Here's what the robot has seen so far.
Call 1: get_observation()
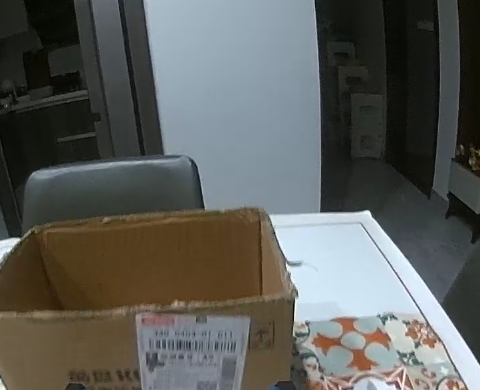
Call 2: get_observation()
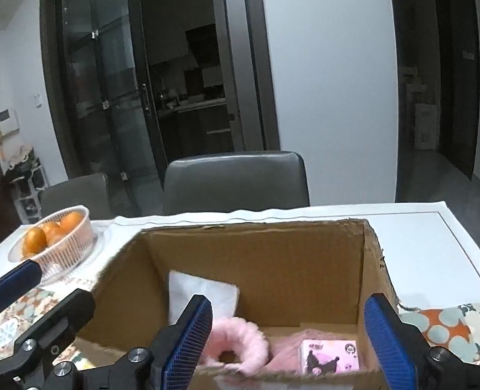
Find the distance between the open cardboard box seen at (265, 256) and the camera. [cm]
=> 26.2
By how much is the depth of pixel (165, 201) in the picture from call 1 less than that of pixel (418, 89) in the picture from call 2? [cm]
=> 209.6
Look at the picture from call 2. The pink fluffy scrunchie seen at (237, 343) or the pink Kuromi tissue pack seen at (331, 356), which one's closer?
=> pink Kuromi tissue pack
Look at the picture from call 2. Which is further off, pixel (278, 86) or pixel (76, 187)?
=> pixel (278, 86)
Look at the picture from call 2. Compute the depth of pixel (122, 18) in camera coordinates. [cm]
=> 137.2
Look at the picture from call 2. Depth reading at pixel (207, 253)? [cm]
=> 27.7
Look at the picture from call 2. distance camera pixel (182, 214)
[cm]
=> 65.8
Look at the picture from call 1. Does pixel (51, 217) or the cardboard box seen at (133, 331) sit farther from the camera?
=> pixel (51, 217)
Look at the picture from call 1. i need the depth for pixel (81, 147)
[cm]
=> 338.1
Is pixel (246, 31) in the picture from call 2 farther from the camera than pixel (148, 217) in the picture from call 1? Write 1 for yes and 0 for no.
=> 1
